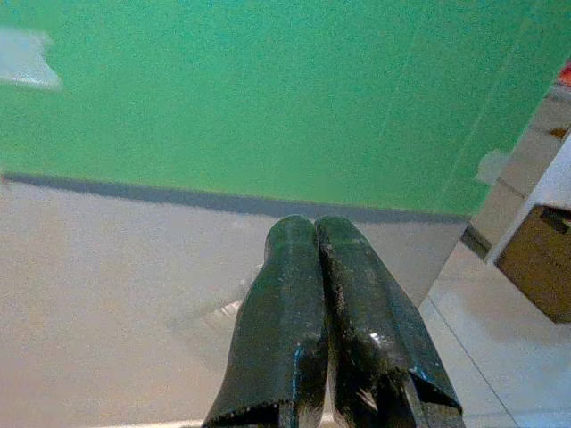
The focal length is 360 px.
**How far is the point at (344, 108) from me, looking through this camera?**
~0.403 metres

**Is the point at (371, 101) further back in the scene than the point at (42, 27)? Yes or no?**
Yes

**The point at (42, 27) to the point at (371, 101), how far?**
~0.328 metres

**depth from camera for the point at (172, 155)**
~0.398 metres

**Going by depth from the camera, is the point at (122, 57) the nearer one relative to the point at (416, 94)? Yes or no?**
Yes

**Depth to the point at (238, 115), please.**
~0.387 metres

**how far is the point at (122, 57) from the point at (416, 94) in real life**
~0.312 metres

